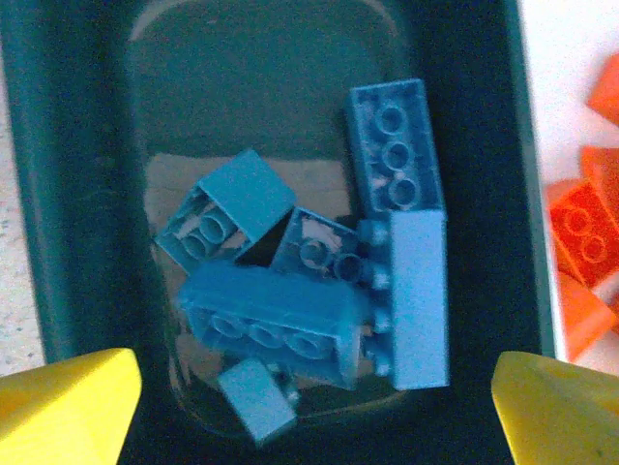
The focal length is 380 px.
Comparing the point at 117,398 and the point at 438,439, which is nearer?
the point at 117,398

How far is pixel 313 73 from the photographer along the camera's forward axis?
0.181m

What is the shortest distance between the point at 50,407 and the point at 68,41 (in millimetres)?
126

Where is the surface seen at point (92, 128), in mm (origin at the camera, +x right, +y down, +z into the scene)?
(-84, -40, 144)

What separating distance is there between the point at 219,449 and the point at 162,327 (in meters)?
0.062

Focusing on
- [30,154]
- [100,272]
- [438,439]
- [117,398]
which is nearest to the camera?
[117,398]

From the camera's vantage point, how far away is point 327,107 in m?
0.182

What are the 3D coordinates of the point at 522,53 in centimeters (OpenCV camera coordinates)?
(7.2, -6.0, 12.6)

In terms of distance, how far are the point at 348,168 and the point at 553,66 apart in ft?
0.415

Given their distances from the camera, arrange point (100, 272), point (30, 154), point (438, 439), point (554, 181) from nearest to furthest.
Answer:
1. point (30, 154)
2. point (100, 272)
3. point (438, 439)
4. point (554, 181)

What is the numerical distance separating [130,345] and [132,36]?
0.441ft

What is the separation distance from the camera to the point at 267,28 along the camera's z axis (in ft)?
0.583

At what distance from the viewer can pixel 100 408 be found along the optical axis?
7.8 centimetres

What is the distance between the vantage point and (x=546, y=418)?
0.073 m

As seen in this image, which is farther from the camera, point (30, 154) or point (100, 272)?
point (100, 272)

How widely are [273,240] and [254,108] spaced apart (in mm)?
63

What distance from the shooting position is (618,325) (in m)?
0.198

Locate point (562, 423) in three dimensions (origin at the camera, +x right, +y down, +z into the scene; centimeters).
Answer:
(4.6, 3.5, 6.8)

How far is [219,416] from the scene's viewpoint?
0.178 m

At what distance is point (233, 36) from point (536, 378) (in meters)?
0.178

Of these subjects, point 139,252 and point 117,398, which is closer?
point 117,398

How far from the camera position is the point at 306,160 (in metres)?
0.182

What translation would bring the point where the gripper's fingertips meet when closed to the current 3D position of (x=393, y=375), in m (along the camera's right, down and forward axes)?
(0.028, 0.017, 0.040)

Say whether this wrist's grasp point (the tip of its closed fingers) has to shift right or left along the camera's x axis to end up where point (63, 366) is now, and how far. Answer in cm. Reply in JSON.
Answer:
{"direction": "left", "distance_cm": 5.4}

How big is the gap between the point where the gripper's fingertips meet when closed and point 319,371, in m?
0.038

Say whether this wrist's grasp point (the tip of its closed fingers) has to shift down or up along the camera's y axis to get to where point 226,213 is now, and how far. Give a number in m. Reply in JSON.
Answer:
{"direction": "up", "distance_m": 0.041}

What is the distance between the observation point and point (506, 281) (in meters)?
0.143
